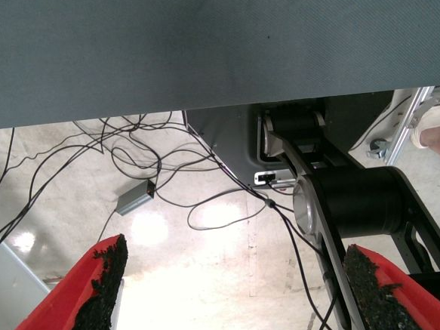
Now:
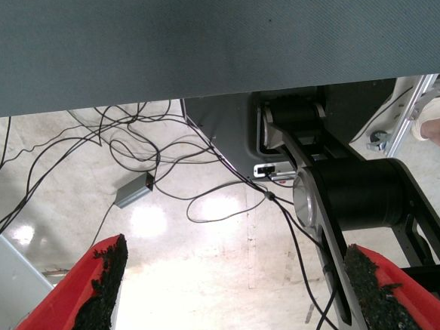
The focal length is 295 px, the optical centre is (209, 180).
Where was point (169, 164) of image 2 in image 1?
[170, 171]
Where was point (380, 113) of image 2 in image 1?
[379, 121]
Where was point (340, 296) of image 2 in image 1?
[339, 302]
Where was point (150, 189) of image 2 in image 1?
[151, 197]
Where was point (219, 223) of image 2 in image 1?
[219, 231]
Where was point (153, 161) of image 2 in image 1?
[154, 169]
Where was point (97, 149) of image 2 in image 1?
[99, 156]
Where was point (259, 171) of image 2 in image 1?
[259, 179]
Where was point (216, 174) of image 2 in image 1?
[217, 182]
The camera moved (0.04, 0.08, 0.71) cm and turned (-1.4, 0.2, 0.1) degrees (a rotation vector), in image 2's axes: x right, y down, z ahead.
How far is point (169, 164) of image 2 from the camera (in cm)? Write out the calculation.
Match in image 1: (170, 171)
Lens distortion: small
With the camera's turn undone = (170, 171) rotated by (1.4, -0.2, -0.1) degrees = (169, 164)
Disparity in x = 169 − 169 = 0 px, too small to triangulate
Depth by eye ≈ 137.0 cm
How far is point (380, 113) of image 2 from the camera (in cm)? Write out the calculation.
Match in image 1: (379, 121)
Lens distortion: small
With the camera's turn undone = (379, 121) rotated by (1.4, -0.2, -0.1) degrees = (378, 113)
Disparity in x = 378 − 380 = -2 px, too small to triangulate
Depth by eye ≈ 121.3 cm
